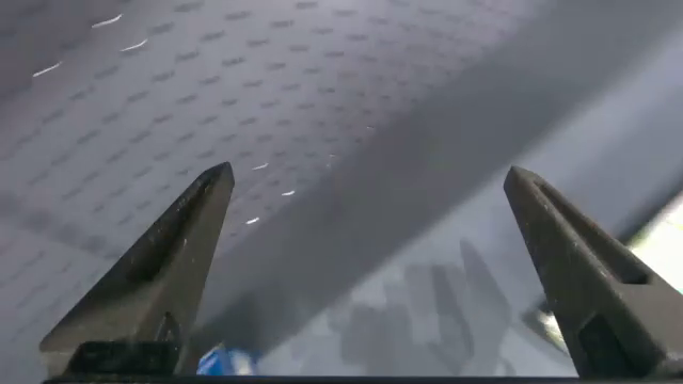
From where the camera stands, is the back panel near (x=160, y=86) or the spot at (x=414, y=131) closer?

back panel near (x=160, y=86)

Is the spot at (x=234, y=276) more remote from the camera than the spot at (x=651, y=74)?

yes

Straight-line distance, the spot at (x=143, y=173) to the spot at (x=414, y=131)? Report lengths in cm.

26.5

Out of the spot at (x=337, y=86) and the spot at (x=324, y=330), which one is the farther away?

spot at (x=337, y=86)

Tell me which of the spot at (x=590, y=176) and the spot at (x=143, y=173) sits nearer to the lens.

spot at (x=590, y=176)

